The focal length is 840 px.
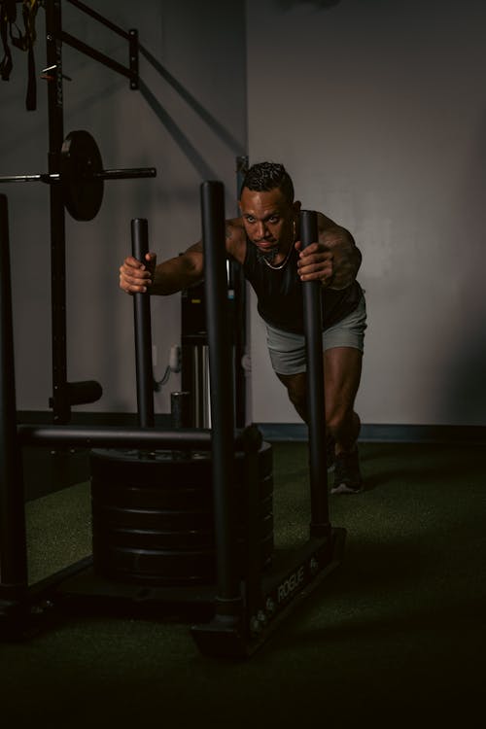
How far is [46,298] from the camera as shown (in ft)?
17.6

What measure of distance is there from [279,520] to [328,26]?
2.94 meters

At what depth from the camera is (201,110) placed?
5.07m

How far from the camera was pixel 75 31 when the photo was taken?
17.1ft

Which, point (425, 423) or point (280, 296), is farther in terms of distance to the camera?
point (425, 423)

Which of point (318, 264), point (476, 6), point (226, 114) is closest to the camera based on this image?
point (318, 264)

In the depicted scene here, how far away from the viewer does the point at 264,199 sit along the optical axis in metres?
2.35

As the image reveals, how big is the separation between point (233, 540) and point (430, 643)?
0.43 metres

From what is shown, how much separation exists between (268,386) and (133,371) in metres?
0.99

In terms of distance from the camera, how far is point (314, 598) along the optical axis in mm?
1850

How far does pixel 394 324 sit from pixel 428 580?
2648mm

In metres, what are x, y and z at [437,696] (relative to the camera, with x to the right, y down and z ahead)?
(0.31, 0.52, 1.31)

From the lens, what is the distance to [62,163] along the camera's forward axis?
365 centimetres

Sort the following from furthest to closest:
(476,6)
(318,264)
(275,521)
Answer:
(476,6) > (275,521) > (318,264)

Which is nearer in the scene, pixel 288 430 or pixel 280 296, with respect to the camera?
pixel 280 296

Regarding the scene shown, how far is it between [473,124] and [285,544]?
2832 mm

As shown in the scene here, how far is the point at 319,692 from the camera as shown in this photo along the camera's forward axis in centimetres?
134

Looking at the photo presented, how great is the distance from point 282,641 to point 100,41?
4477 millimetres

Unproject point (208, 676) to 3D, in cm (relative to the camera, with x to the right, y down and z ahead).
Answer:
(-6, 52, 141)

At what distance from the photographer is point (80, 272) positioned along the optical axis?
5.30m

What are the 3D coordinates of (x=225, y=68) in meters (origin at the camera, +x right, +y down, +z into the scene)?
(-0.11, -1.78, 5.03)

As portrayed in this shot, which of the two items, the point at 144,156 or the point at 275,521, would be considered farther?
the point at 144,156

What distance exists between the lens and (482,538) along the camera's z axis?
2.38 metres
